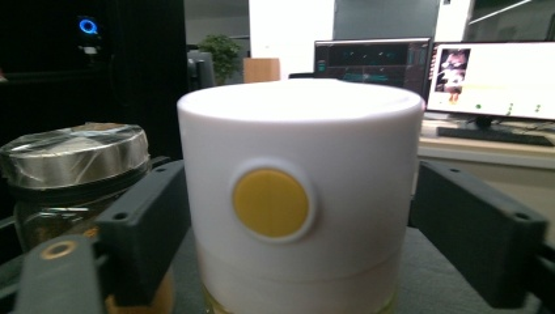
Quick one: depth of the surface at (80, 94)? Roughly 1.23 metres
Please report the distance between the lens and the surface at (407, 64). Roughly 1.50 metres
Ranking the surface at (479, 149) and the surface at (233, 21) by distance from the camera, which comes out farther? The surface at (233, 21)
Give me the depth of the surface at (429, 66). Roughly 1.46 metres
Using depth, how far is the surface at (56, 64) from the surface at (407, 64)? Roughly 1.62 metres
What's the camera depth reading for the surface at (56, 64)? Roughly 1.14 metres
What's the distance from my viewpoint to the surface at (50, 119)? Roughly 1.12 metres
